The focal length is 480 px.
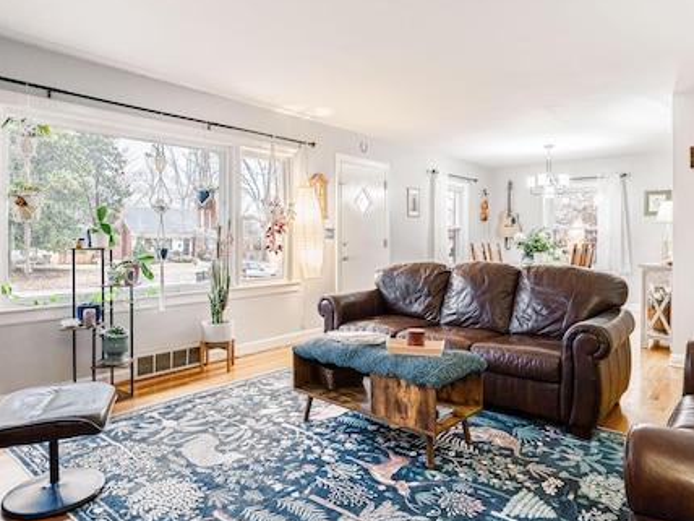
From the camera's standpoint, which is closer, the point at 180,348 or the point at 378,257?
the point at 180,348

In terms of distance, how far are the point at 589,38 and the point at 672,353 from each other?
293cm

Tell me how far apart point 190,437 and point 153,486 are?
0.53 meters

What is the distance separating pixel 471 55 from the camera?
3.39m

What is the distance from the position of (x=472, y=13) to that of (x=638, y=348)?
4.07m

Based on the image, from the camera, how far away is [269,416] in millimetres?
2977

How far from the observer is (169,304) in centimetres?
399

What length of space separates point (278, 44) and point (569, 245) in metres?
6.31

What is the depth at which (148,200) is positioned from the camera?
3.92m

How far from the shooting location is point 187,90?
4.06m

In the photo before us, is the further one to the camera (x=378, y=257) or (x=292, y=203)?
(x=378, y=257)

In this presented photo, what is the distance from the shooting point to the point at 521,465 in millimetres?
2371

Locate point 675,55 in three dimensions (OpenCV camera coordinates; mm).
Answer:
(2285, -1425, 3390)

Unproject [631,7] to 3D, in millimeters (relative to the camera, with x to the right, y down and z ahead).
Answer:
(1569, -1398, 2679)

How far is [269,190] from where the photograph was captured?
4.83 m

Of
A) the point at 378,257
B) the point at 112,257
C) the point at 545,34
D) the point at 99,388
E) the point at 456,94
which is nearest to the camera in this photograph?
the point at 99,388

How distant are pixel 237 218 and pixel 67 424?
2855 mm

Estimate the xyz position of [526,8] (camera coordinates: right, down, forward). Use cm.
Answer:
(100, -141, 270)

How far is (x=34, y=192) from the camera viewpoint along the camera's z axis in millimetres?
3128

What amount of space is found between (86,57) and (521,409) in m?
3.80

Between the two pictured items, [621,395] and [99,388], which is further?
[621,395]

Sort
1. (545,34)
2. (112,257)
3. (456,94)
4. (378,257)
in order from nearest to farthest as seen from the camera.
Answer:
(545,34)
(112,257)
(456,94)
(378,257)

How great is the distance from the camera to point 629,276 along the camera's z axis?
7.43 m
